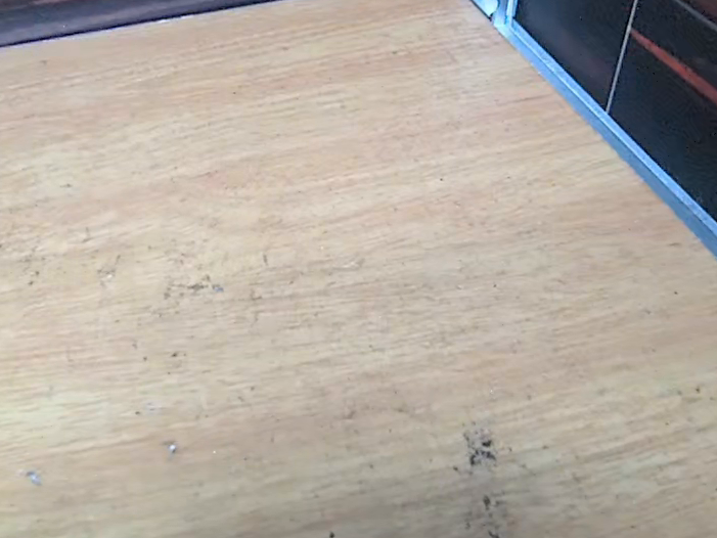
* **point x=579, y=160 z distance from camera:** 33.6 cm
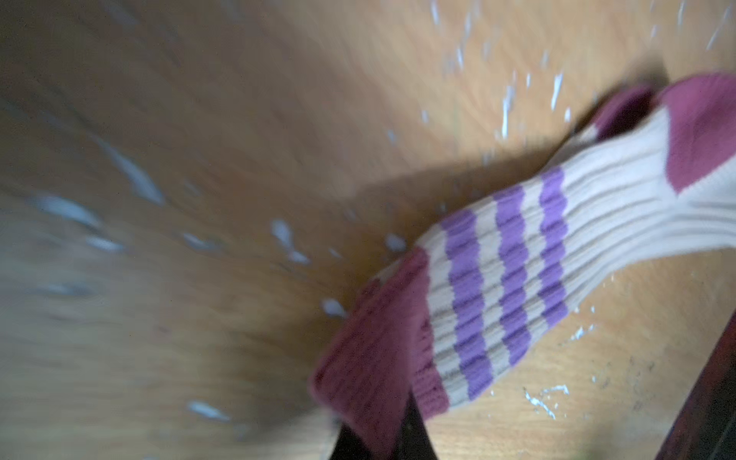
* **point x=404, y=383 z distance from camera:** 7.9 cm
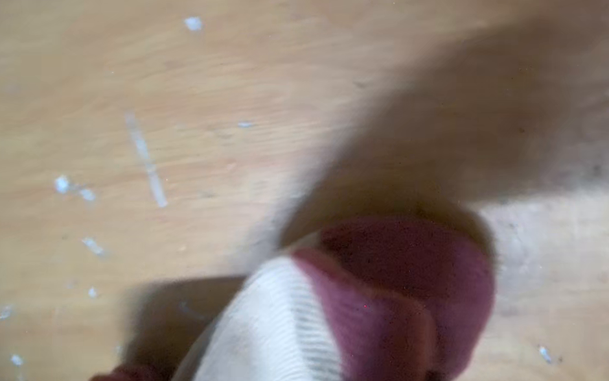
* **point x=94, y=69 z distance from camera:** 14.7 cm
